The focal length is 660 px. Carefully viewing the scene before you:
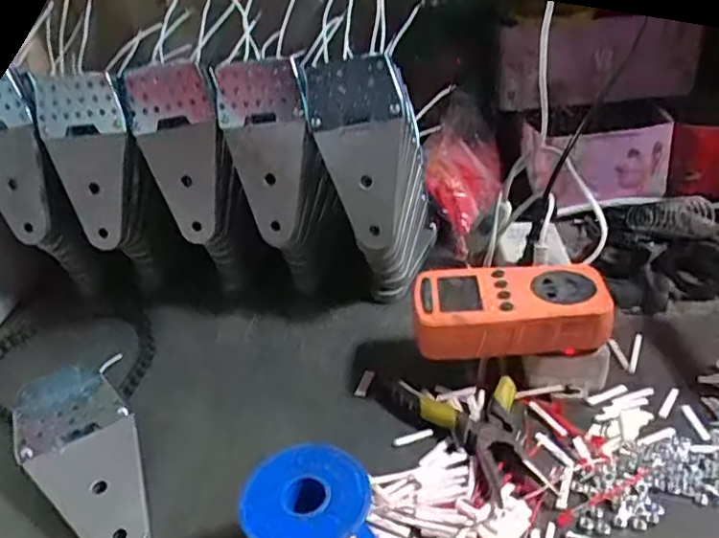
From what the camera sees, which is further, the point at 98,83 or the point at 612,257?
the point at 612,257

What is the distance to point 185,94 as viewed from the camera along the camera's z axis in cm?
49.2

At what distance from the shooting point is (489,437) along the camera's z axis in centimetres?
40.6

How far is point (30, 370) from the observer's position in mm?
512

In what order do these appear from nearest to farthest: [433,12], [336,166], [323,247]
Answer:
[336,166] < [323,247] < [433,12]

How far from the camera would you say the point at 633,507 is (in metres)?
0.36

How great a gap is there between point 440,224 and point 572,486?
0.29 metres

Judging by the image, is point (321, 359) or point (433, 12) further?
point (433, 12)

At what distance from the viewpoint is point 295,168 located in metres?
0.49

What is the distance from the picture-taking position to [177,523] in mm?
380

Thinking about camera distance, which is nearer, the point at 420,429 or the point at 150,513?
the point at 150,513

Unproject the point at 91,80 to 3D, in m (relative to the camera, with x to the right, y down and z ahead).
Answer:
(-0.202, -0.142, 0.495)

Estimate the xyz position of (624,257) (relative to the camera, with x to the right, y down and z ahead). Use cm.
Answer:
(23.1, -1.0, 57.3)

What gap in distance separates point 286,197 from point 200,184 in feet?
0.23

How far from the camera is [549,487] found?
14.62 inches

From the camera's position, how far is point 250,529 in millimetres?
305

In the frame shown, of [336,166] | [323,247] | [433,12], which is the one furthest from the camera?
[433,12]

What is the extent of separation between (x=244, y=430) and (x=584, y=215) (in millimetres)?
389

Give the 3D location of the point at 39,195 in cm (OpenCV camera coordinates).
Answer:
(-25.6, -5.9, 52.6)

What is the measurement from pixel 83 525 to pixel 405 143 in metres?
0.33

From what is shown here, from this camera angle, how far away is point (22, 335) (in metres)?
0.55

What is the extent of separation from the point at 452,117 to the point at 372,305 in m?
0.22

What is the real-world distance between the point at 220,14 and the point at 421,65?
28.4 cm
